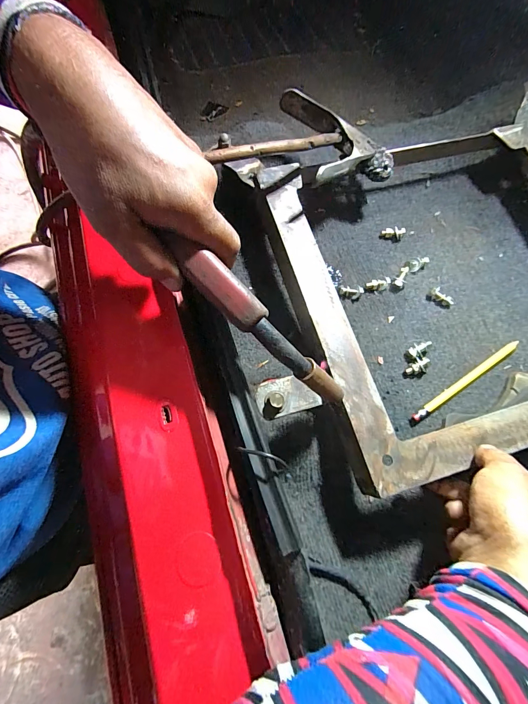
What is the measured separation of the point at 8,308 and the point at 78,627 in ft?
2.193

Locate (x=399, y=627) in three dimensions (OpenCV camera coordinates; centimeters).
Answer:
(7.0, 14.4, 18.9)

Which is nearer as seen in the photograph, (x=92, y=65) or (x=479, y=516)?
(x=92, y=65)

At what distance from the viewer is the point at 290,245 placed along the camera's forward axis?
0.356m

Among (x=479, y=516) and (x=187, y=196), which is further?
(x=479, y=516)

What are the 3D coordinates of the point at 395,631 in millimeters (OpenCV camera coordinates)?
(67, 145, 186)

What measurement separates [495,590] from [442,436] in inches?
5.36

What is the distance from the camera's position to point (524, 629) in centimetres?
18.1

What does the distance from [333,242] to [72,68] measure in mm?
367

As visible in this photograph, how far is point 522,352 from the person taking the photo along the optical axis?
0.427 m

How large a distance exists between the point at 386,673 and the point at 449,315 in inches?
14.58

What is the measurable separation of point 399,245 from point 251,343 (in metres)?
0.260

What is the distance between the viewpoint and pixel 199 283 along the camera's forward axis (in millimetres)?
207

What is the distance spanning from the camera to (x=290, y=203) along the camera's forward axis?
0.368 m

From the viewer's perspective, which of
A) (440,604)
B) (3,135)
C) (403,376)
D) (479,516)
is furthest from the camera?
(3,135)

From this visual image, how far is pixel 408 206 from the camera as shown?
1.595 feet

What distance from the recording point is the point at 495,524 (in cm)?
22.9

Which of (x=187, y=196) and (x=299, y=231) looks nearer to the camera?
(x=187, y=196)

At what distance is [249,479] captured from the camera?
23.9 cm

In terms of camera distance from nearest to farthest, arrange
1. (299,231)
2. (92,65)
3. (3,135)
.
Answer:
(92,65)
(299,231)
(3,135)

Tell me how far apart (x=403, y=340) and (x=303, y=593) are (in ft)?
0.974

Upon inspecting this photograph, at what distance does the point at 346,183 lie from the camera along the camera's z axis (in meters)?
0.469

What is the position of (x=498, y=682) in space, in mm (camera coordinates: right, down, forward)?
(106, 150, 169)
